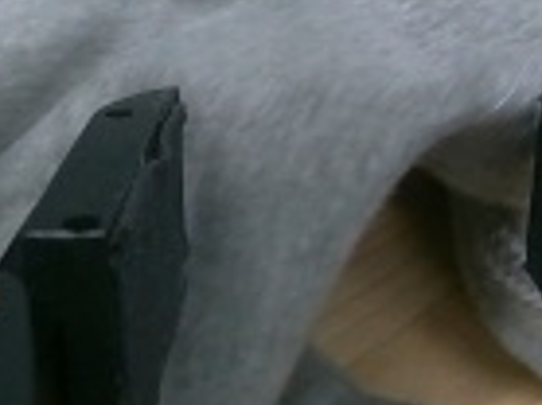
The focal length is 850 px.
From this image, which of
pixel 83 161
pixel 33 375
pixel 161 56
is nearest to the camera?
pixel 33 375

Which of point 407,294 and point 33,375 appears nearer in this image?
point 33,375

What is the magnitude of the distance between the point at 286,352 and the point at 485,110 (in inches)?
1.59

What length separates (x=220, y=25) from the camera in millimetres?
151

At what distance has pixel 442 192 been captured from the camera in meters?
0.158

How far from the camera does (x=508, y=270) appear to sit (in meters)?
0.132

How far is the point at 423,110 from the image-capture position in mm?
107

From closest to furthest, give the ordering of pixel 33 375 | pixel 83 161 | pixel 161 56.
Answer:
1. pixel 33 375
2. pixel 83 161
3. pixel 161 56

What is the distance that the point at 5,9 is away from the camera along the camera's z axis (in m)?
0.147

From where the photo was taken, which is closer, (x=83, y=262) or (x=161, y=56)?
(x=83, y=262)

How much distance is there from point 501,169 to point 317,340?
4.7 centimetres

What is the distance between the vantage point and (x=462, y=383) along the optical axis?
14.5cm

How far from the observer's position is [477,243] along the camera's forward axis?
0.462 feet

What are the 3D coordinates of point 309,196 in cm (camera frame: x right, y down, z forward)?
(0.5, -0.1, 11.3)

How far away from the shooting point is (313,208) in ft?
0.367

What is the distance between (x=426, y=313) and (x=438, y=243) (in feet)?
0.043

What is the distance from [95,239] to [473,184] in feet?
0.216

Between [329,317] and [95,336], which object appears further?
[329,317]

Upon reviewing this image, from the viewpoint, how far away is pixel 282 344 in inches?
4.41

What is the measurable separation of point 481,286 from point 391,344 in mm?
18

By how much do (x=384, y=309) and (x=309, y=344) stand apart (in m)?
0.015

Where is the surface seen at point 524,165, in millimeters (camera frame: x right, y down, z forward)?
(34, -5, 114)

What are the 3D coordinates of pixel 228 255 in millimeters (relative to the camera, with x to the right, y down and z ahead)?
(-6, 7, 117)
